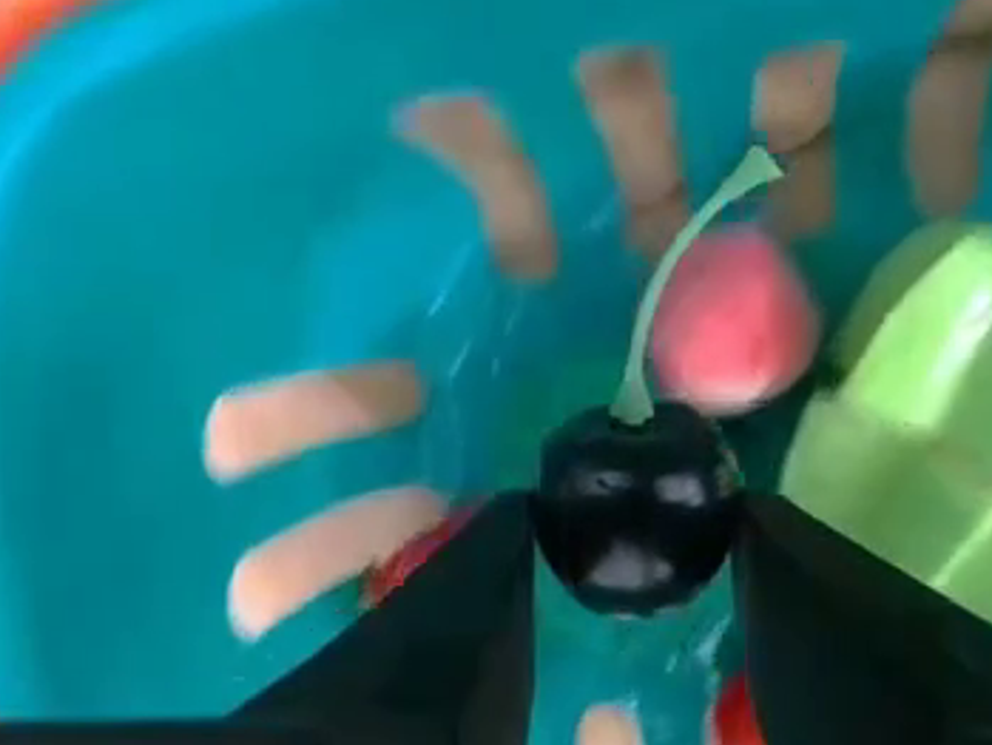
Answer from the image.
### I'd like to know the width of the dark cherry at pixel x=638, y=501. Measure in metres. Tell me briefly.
Something like 0.023m.

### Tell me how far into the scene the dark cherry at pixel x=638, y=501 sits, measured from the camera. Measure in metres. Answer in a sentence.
It's roughly 0.099m from the lens.

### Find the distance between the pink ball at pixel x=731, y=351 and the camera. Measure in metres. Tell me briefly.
Maybe 0.147m.

